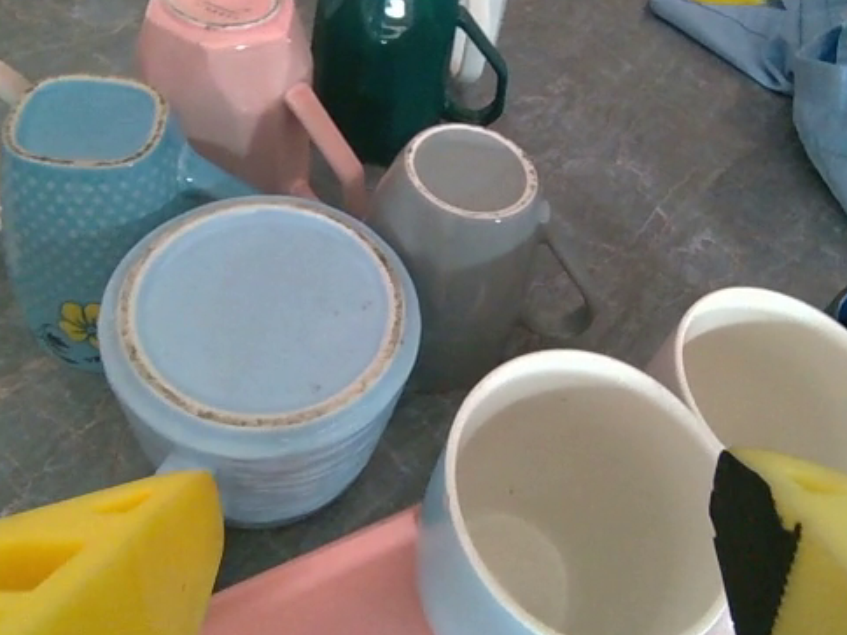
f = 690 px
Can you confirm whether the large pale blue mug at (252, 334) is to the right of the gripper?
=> no
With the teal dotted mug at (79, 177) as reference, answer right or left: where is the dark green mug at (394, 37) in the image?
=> right
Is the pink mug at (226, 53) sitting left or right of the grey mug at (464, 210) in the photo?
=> left
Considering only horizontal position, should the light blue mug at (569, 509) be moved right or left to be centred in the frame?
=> left
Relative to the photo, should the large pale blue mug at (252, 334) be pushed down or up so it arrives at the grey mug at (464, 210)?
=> up
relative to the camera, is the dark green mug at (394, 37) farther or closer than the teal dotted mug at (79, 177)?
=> farther
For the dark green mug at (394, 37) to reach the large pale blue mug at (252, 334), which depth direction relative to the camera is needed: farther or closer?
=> closer
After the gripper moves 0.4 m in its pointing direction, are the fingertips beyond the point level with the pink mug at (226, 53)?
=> yes
